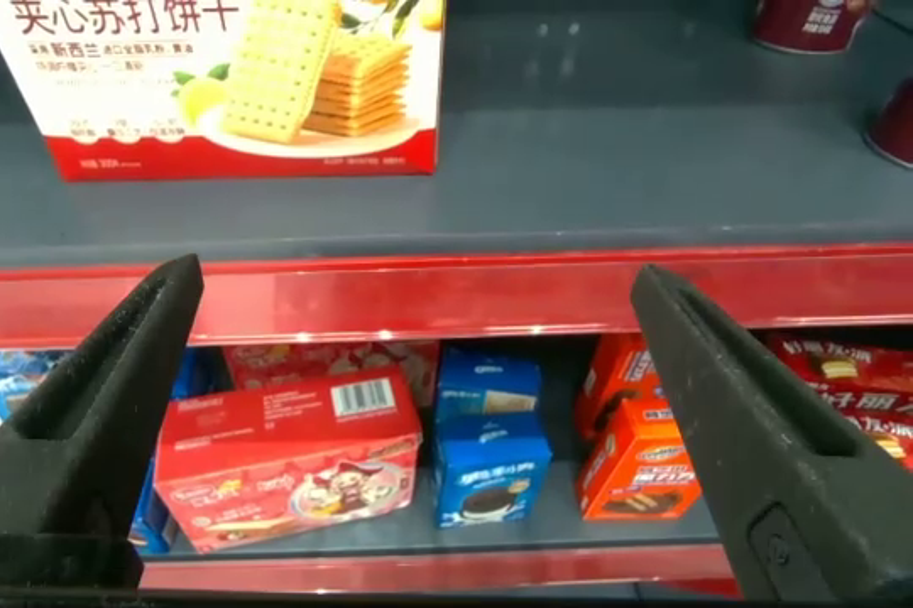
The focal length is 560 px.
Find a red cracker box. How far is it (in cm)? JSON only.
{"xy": [288, 458], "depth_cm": 47.4}
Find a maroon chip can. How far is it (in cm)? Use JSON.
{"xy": [790, 34], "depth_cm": 39.2}
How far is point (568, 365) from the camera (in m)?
0.658
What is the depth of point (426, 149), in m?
0.284
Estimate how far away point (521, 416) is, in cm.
53.3
